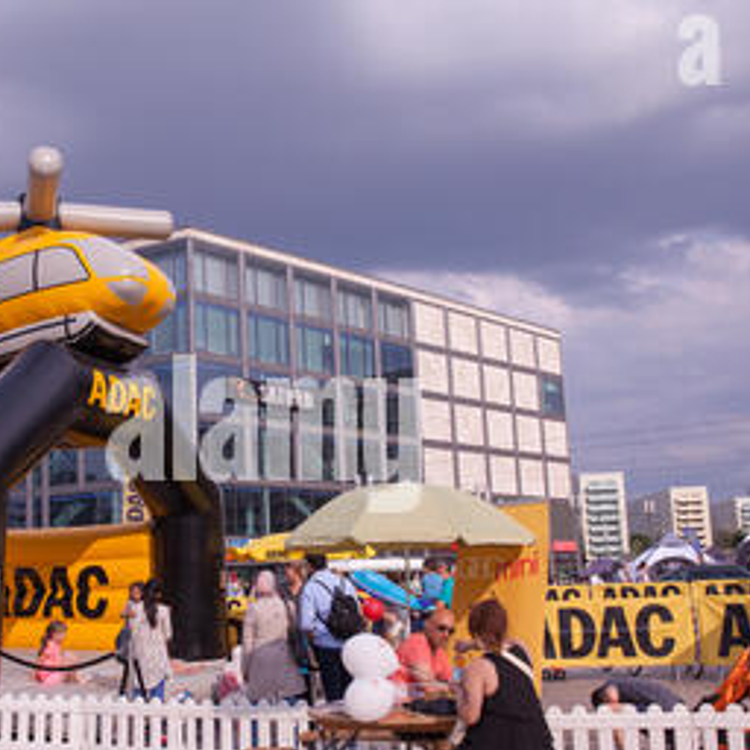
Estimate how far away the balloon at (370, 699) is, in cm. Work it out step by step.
Edge pixels: (342, 700), (398, 700)
Real size ≈ 32.5 cm
Apparent size = 398 - 342 = 56 px
Focal length ≈ 920 px
Depth = focal length × real size / apparent size = 920 × 32.5 / 56 = 533.9 cm
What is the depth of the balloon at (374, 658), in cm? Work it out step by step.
Edge pixels: (341, 655), (397, 655)
Real size ≈ 34.7 cm
Apparent size = 397 - 341 = 56 px
Depth = focal length × real size / apparent size = 920 × 34.7 / 56 = 570.1 cm
